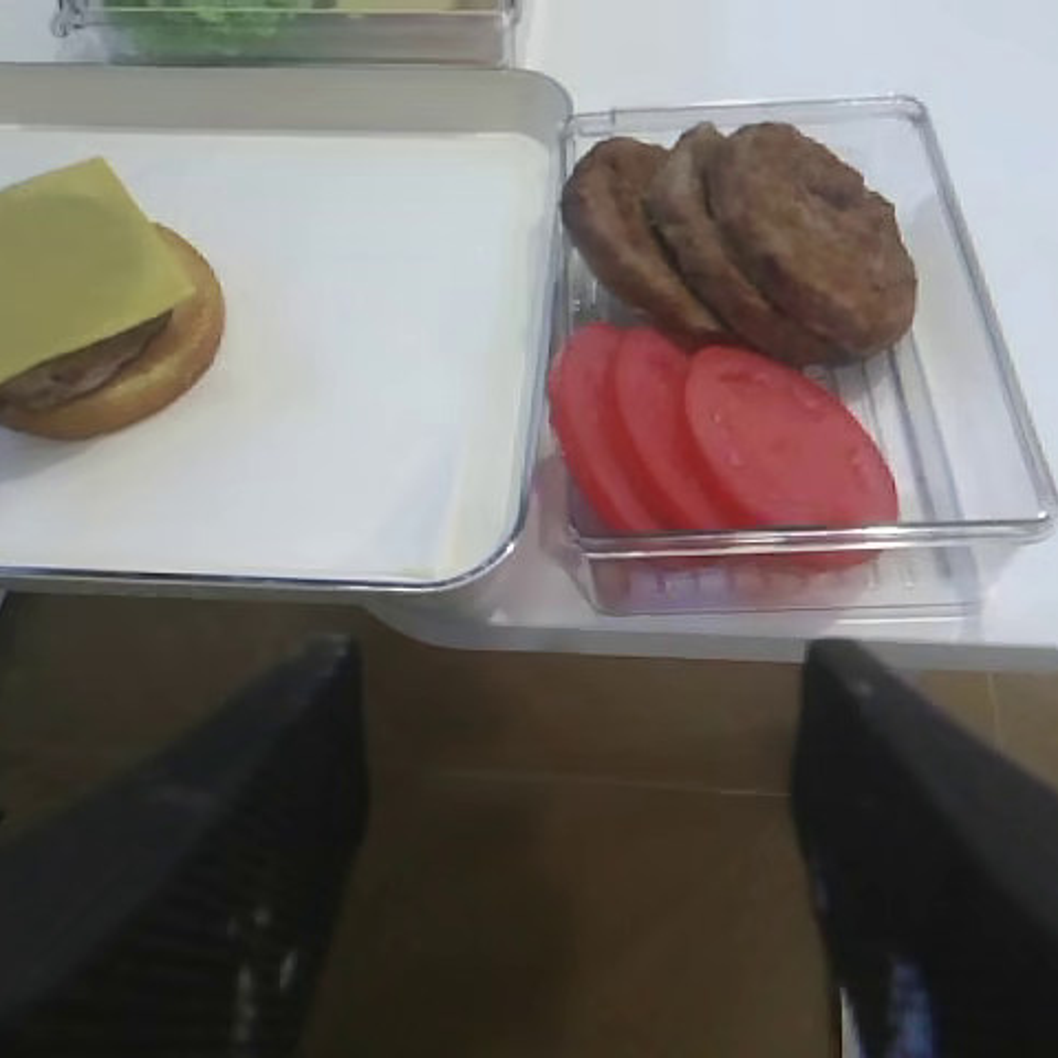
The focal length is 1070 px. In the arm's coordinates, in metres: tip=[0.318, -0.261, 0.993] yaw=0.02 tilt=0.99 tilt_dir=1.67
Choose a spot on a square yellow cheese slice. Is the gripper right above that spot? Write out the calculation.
Square yellow cheese slice: at (23, 274)
Going straight down, the gripper lands at: (657, 1003)
Error right in the picture ≈ -0.202 m
Error up in the picture ≈ 0.218 m
Picture right, in the arm's axes = (cos(yaw), sin(yaw)) = (cos(0.02), sin(0.02)) = (1.000, 0.020)
Picture up, in the arm's axes = (-sin(yaw), cos(yaw)) = (-0.020, 1.000)
Move = error right · picture right + error up · picture up = -0.202 · (1.000, 0.020) + 0.218 · (-0.020, 1.000) = (-0.206, 0.214) m
Target = tip + move = (0.318, -0.261) + (-0.206, 0.214) = (0.112, -0.047) m
Length of the move = √((-0.206)² + 0.214²) = 0.297 m
Lined up (within 0.02 m)? 0.297 ≥ 0.02, so no
